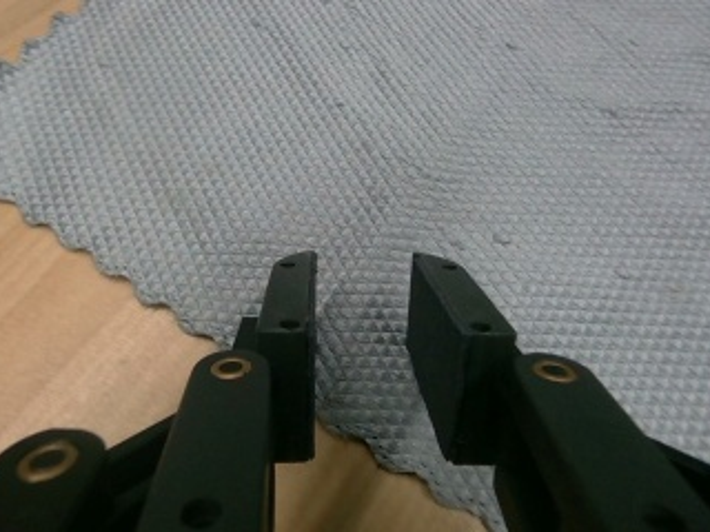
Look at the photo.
From the viewpoint of this photo, the spot at pixel (433, 304) is 82 millimetres away.
Of the cloth @ (513, 142) and the spot at pixel (1, 402), the one in front from the camera's view is the spot at pixel (1, 402).
From where the picture was taken, the spot at pixel (384, 364) is about 99 millimetres away.
The actual distance between the cloth @ (513, 142) and the spot at pixel (349, 411) is close to 96 millimetres.
In camera coordinates, the spot at pixel (422, 193) has a depth of 129 millimetres.
For the spot at pixel (149, 165) versus the spot at pixel (349, 411), closer to the camera is the spot at pixel (349, 411).
The direct distance between the spot at pixel (433, 304) and the spot at pixel (45, 125) works out to 109 millimetres.
The spot at pixel (45, 125) appears at a camera distance of 119 millimetres.
